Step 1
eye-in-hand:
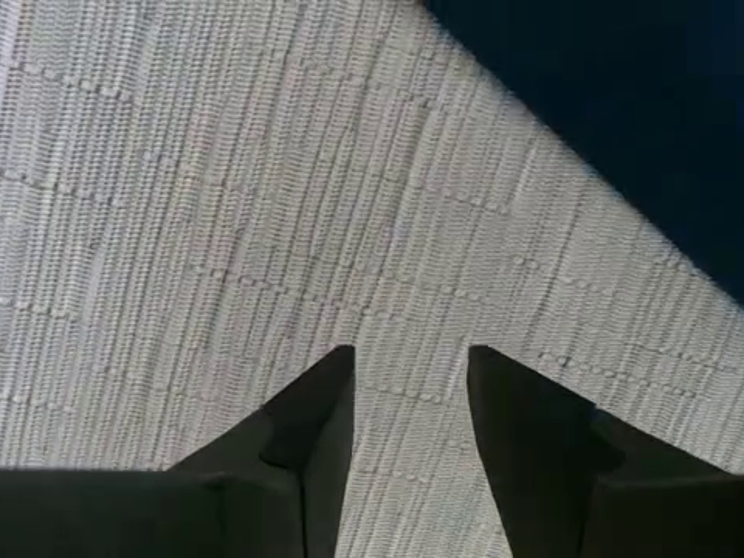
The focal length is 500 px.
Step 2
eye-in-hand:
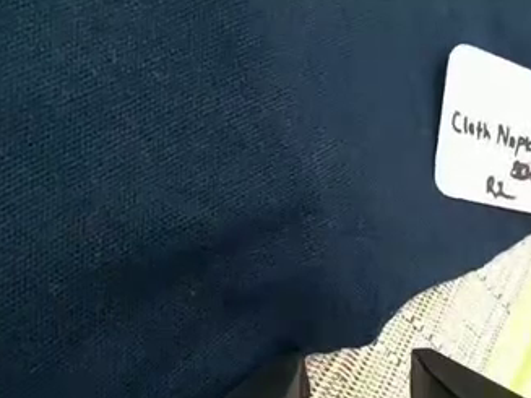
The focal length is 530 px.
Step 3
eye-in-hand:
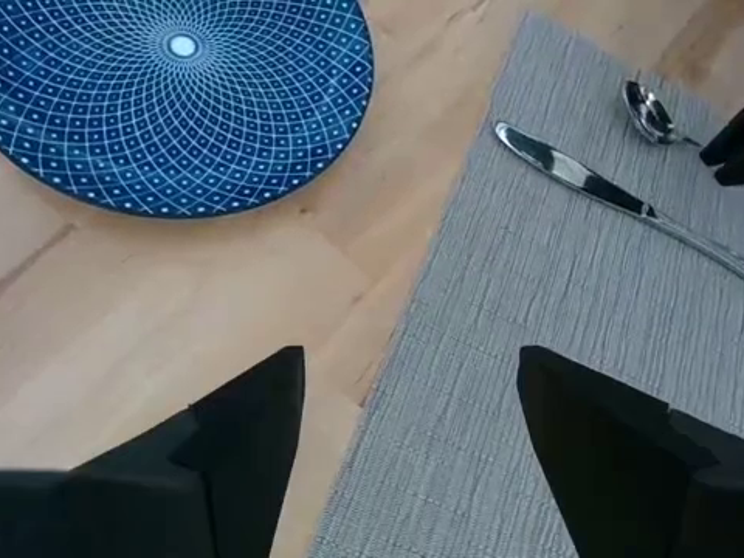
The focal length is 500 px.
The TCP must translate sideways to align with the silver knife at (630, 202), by 170 mm to the right.
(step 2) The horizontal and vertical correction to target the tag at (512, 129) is 45 mm to the right and 45 mm up.
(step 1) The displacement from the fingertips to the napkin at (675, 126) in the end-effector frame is 79 mm to the right, 49 mm up and 55 mm forward.
